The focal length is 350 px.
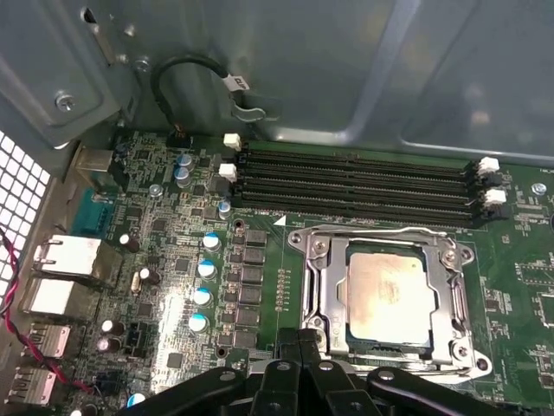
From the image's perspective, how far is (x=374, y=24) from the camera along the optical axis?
0.141m

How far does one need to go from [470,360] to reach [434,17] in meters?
0.154

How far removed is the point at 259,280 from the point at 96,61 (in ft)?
0.392

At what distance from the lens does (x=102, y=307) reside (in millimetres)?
169

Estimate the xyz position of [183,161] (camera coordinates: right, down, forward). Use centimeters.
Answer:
(-5.2, -2.9, 19.6)

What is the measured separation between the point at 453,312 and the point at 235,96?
158mm

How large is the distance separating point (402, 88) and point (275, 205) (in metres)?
0.089

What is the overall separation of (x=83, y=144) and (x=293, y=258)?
12.4 centimetres

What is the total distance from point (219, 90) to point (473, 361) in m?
0.186

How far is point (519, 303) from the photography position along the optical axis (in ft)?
0.588

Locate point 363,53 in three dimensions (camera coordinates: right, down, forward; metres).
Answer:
(0.040, -0.072, 0.154)

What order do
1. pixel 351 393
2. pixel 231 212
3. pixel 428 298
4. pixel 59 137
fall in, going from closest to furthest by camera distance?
pixel 351 393, pixel 59 137, pixel 428 298, pixel 231 212

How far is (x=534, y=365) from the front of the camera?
0.167m

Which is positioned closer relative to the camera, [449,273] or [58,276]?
[58,276]

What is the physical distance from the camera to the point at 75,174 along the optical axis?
0.172 meters

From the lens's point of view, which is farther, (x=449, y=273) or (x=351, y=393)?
(x=449, y=273)

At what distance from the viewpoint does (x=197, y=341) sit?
0.543 ft

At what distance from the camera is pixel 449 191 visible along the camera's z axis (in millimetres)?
201

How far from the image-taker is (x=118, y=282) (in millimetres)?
175

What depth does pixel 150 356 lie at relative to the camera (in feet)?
0.531

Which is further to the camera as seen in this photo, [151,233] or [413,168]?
[413,168]

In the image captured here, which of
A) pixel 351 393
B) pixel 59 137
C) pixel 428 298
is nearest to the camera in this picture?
pixel 351 393

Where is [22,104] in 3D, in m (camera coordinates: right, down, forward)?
(-0.096, -0.041, 0.128)
